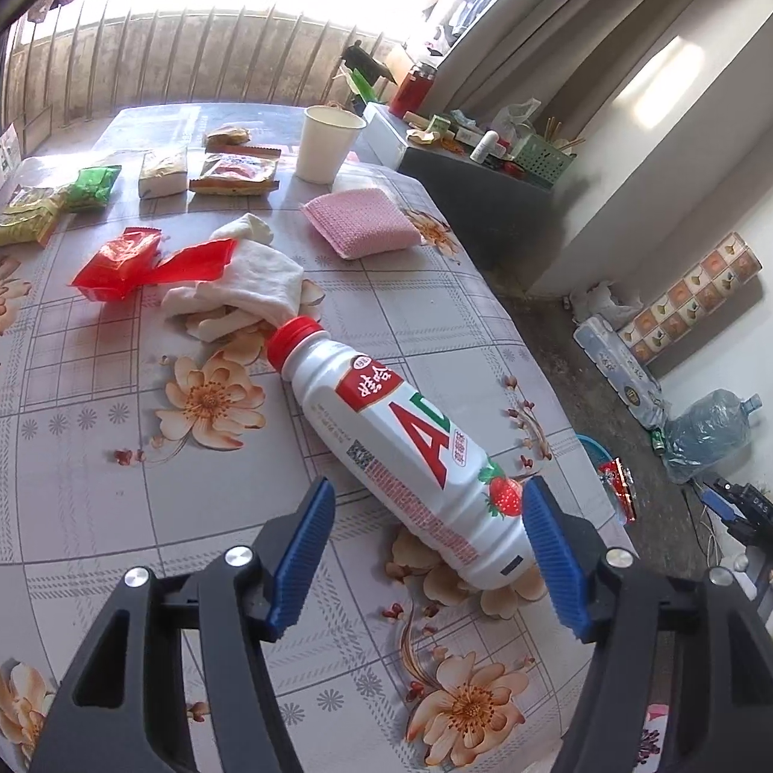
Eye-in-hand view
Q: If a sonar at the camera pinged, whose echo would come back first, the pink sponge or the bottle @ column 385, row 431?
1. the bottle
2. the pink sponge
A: 1. the bottle
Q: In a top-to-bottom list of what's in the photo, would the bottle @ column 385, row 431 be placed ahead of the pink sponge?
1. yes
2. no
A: 2. no
